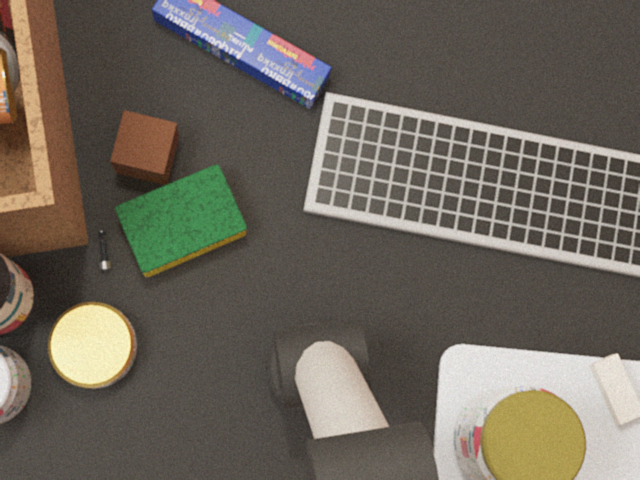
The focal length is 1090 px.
I need to know: is the keyboard seen at (476, 184) over 70 cm from the camera?
Options: No | Yes
Yes
What is the distance between the camera and the block seen at (616, 389)?
Options: 292.6 cm | 50.3 cm | 90.5 cm | 162.7 cm
90.5 cm
Straight-line distance, the sponge seen at (181, 220) to the keyboard seen at (476, 184)?
Options: 116.1 cm | 48.4 cm | 31.3 cm | 75.0 cm
31.3 cm
